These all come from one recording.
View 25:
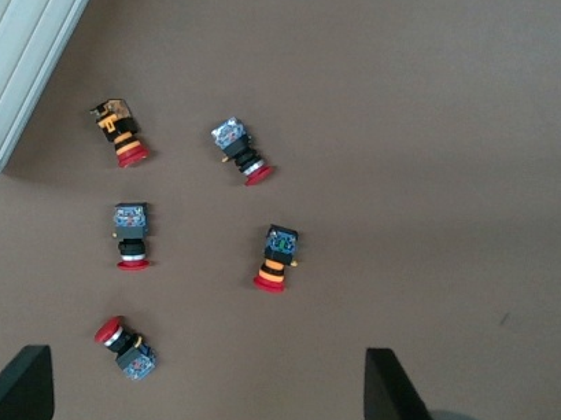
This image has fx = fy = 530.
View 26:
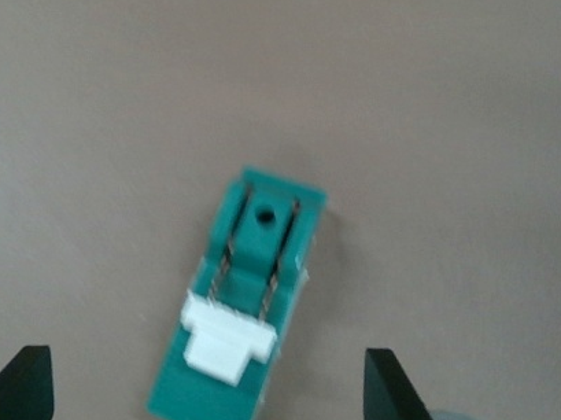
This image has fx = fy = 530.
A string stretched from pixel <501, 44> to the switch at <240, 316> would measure 22.7 centimetres.
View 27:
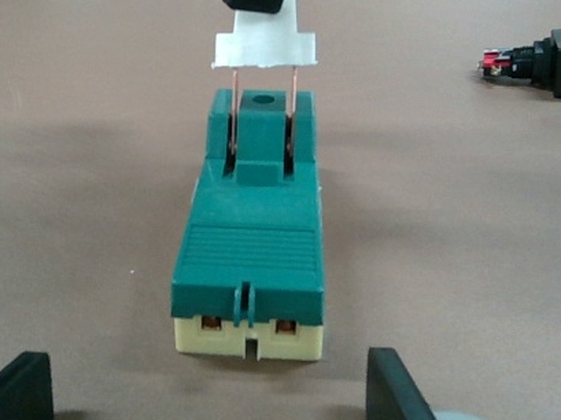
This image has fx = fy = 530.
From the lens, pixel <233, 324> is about 14.8 centimetres away.
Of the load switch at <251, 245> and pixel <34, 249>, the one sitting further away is pixel <34, 249>.
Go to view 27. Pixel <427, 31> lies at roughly 48.0 centimetres from the camera.
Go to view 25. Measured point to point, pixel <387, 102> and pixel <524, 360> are 37.7 centimetres apart.
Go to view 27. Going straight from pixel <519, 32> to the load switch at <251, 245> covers 42.7 centimetres.
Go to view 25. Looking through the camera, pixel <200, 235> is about 64.8 centimetres away.
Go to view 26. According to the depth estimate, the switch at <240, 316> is 21.9 centimetres from the camera.
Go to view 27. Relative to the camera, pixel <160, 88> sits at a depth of 34.0 centimetres.
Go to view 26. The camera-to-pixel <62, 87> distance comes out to 30.2 centimetres.
